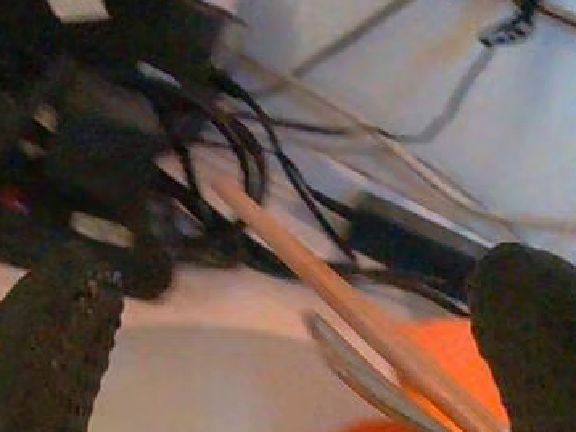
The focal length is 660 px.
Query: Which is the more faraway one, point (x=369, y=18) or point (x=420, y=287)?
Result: point (x=369, y=18)
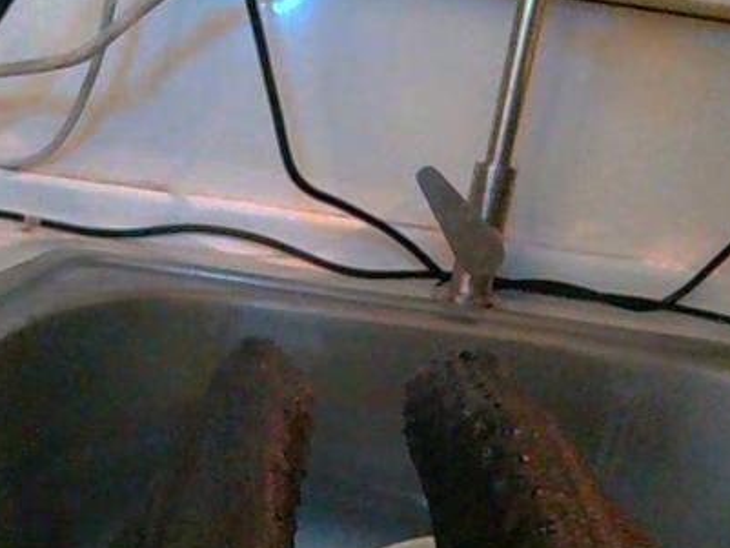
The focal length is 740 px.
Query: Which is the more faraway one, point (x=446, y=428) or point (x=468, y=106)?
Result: point (x=468, y=106)
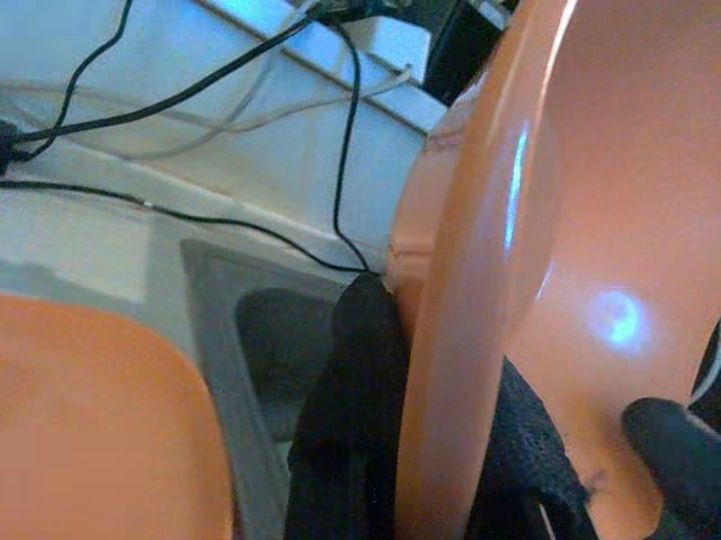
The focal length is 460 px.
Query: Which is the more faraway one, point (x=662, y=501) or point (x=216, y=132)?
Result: point (x=216, y=132)
